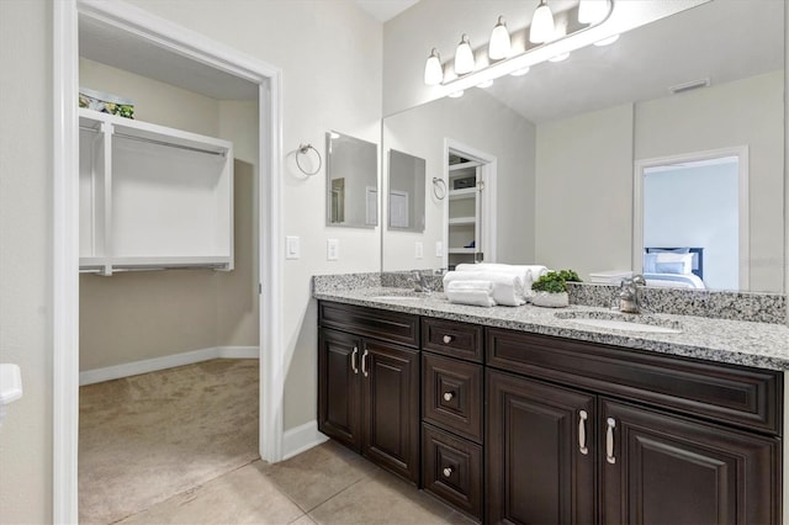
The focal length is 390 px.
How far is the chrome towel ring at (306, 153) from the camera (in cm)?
219.9
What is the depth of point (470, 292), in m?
1.758
